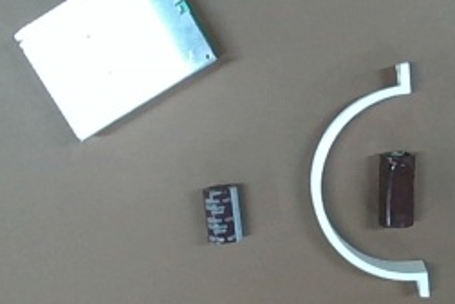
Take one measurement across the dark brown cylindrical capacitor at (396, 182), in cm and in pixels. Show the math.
True span ≈ 6.2 cm
Endpoints: (396, 152), (396, 227)
Span in the image = 227 − 152 = 75 px
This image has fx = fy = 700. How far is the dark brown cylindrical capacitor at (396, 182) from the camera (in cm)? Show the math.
Depth = focal length × true span / span in the image = 700 × 6.2 / 75 = 57.9 cm
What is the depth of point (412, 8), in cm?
58.3
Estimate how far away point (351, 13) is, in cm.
58.5
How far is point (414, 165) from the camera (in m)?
0.583
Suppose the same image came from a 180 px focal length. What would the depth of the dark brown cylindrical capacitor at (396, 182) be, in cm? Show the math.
Depth = focal length × true span / span in the image = 180 × 6.2 / 75 = 14.9 cm
